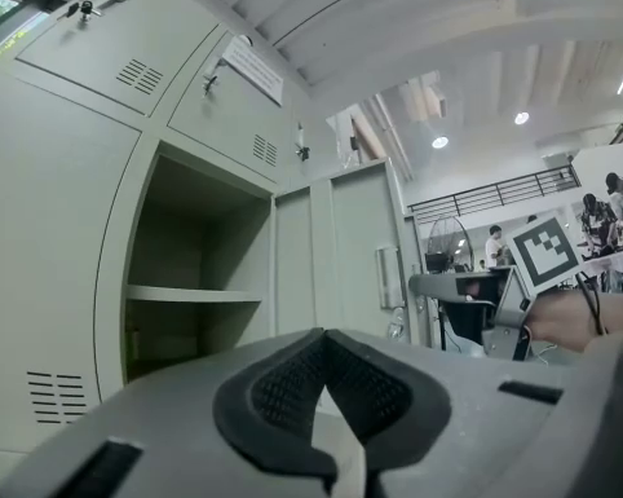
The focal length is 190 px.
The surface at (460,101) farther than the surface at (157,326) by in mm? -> around 2838 millimeters
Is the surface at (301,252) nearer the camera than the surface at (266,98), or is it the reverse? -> the surface at (301,252)
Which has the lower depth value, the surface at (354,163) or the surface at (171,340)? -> the surface at (171,340)
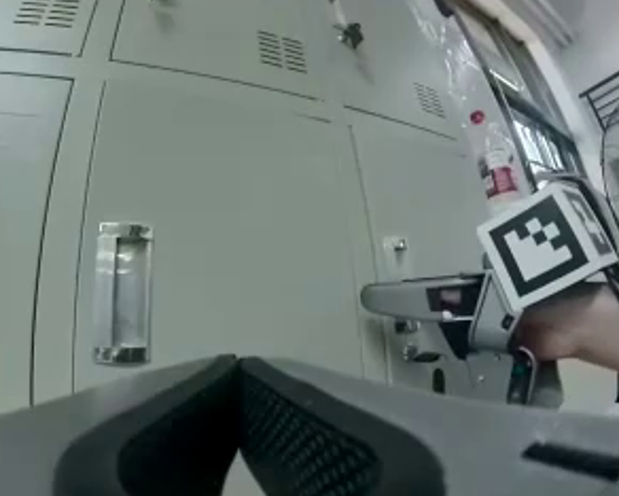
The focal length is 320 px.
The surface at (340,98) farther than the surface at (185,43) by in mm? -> around 106 millimeters
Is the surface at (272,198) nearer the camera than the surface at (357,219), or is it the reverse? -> the surface at (272,198)
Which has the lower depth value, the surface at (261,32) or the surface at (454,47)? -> the surface at (261,32)
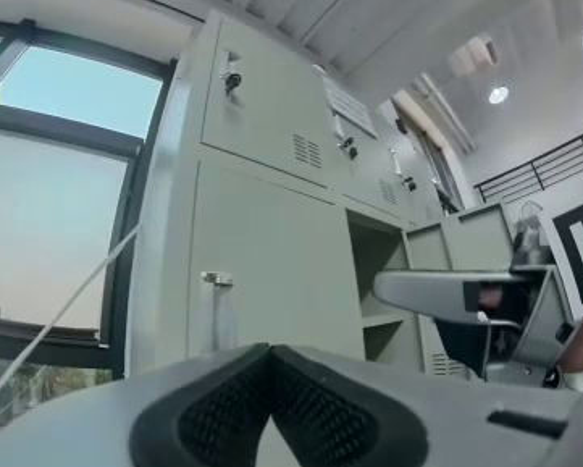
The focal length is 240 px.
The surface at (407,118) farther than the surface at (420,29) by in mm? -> around 3329 millimeters
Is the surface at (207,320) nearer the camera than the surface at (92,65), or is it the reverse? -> the surface at (207,320)
